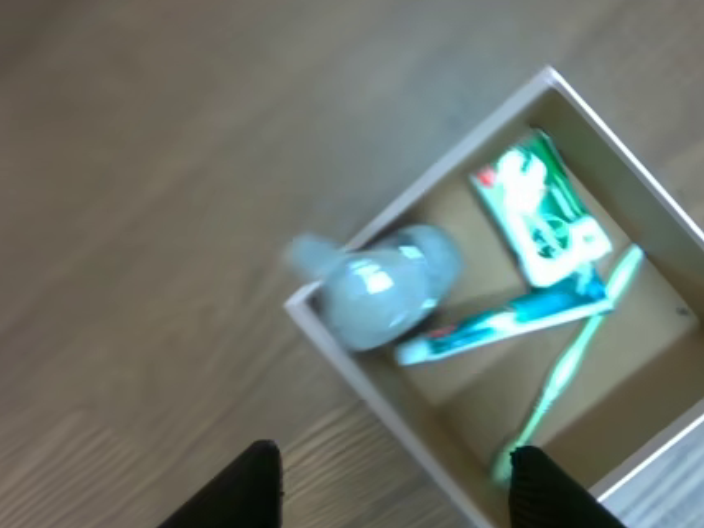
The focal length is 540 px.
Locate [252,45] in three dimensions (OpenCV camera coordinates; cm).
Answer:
(-7.3, -16.2, 40.7)

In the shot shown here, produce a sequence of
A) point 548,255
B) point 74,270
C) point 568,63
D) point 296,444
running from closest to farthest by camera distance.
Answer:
point 548,255
point 568,63
point 296,444
point 74,270

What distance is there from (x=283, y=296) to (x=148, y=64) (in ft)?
0.672

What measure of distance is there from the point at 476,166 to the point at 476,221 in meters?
0.045

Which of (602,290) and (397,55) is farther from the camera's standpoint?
(397,55)

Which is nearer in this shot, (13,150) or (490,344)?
(490,344)

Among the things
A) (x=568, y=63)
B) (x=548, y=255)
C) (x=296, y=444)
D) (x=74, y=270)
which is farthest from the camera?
(x=74, y=270)

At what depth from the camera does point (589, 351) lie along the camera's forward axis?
0.360 meters

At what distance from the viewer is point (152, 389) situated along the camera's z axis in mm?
424

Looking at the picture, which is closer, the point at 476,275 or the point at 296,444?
the point at 476,275

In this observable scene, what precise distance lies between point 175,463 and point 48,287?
0.559 feet

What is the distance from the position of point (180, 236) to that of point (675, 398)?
0.354 metres

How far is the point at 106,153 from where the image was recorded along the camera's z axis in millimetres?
430

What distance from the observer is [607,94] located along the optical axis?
35.8cm

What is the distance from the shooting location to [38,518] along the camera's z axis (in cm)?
44.3

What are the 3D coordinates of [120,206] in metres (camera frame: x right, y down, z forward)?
(-0.176, -0.044, 0.428)

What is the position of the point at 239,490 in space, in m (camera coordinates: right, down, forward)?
(-0.015, 0.031, 0.074)

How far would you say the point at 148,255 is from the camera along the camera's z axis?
0.424 m

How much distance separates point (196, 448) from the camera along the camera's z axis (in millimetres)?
418

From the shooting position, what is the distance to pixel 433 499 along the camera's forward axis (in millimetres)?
383

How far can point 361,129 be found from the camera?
392 mm

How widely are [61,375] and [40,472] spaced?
3.19 inches

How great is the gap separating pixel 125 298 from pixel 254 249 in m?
0.110
